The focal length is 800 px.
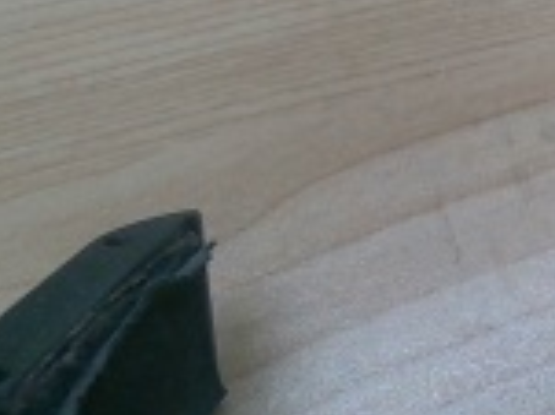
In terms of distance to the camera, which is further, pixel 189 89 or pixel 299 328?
pixel 189 89

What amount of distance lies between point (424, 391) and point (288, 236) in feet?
0.10

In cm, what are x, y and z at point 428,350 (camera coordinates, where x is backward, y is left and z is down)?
(-10.5, -2.0, 1.9)

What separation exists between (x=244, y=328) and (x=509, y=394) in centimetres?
3.6

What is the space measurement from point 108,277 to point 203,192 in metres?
0.04

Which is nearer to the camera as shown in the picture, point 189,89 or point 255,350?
point 255,350

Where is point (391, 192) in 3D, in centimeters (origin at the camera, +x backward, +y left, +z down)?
(-11.6, -1.7, -0.2)

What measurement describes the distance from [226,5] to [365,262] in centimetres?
5.2

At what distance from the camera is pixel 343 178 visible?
118 millimetres

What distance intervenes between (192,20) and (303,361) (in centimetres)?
6.1

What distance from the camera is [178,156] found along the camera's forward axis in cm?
12.5

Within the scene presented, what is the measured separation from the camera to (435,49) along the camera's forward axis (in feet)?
0.41

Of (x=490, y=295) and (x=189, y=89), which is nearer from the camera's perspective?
(x=490, y=295)

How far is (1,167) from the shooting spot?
129mm

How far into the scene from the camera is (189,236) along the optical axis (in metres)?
0.09

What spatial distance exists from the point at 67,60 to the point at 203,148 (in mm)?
29

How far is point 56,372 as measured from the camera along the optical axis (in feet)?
0.22

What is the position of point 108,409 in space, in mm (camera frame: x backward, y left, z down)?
(-73, 14, 17)

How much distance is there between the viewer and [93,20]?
5.49 inches

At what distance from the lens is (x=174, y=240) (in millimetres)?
86

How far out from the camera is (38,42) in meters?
0.14
